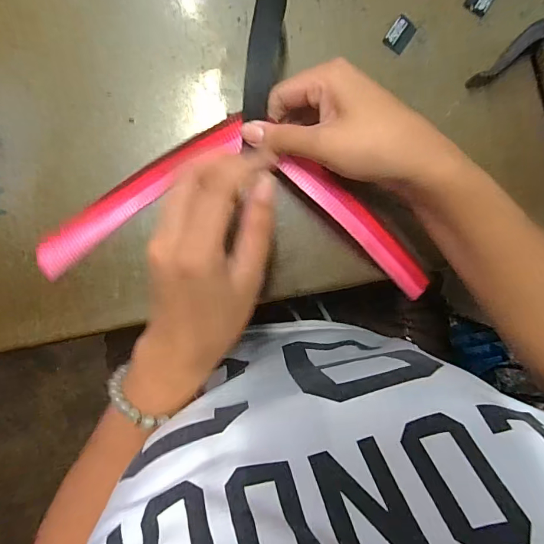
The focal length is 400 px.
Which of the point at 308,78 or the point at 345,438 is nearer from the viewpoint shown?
the point at 345,438

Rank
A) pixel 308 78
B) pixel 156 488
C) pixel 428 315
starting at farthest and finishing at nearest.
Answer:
pixel 428 315
pixel 308 78
pixel 156 488

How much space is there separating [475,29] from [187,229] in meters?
0.30

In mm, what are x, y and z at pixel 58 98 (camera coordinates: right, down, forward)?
(-161, -130, 302)

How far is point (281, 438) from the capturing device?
0.688 ft

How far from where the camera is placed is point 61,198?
0.31 m

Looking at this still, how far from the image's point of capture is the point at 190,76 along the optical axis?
308 mm

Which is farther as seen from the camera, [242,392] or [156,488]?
[242,392]

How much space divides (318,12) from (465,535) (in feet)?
1.14

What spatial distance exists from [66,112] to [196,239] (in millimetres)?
186

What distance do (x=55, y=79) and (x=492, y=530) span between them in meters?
0.38

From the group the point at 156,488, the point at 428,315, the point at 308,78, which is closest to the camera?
the point at 156,488

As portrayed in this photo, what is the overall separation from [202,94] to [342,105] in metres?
0.13

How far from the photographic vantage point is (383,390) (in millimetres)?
219

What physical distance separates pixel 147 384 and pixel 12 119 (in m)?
0.23

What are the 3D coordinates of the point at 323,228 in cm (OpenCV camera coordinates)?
(4.2, -3.6, 32.7)

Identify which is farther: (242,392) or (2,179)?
(2,179)

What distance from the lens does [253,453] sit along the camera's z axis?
0.669 feet

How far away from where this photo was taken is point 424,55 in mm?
324

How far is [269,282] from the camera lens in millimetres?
320

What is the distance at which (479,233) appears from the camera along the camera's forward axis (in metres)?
0.25

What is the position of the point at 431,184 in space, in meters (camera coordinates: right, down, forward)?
(0.092, -0.050, 0.232)

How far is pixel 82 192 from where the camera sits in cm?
31.1
